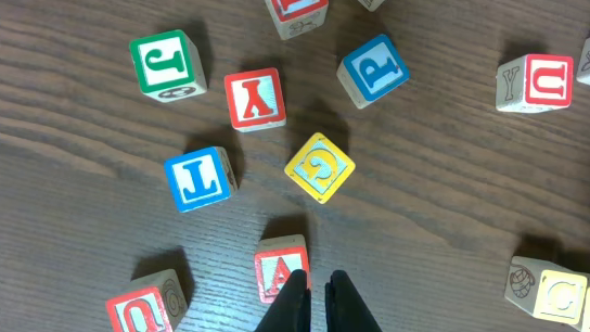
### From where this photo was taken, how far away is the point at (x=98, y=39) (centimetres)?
22.5 cm.

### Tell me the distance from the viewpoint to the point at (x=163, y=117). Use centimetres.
22.7 cm.

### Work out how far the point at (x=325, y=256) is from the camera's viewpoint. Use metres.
0.230 m.

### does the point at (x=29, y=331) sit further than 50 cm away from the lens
Nope.

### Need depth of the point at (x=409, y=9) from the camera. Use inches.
8.9 in.

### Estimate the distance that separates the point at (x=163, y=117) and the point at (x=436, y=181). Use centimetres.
18.2 cm.

